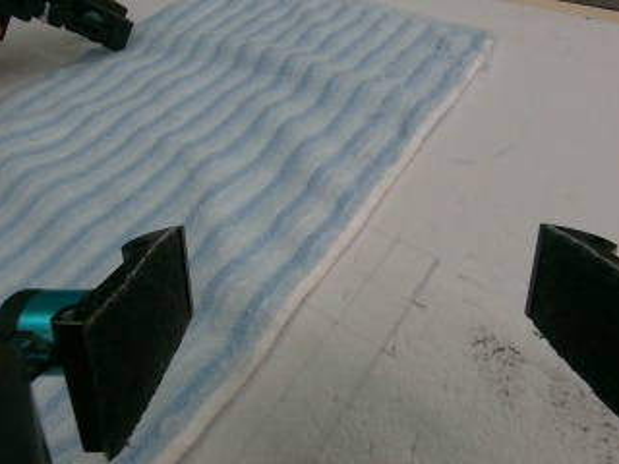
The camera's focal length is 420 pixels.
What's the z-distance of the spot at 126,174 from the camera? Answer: 22 cm
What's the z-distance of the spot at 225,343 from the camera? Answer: 16 cm
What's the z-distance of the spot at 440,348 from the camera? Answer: 15 cm
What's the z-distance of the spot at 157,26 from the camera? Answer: 34 cm
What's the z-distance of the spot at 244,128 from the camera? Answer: 24 cm
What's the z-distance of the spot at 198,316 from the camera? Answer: 17 cm
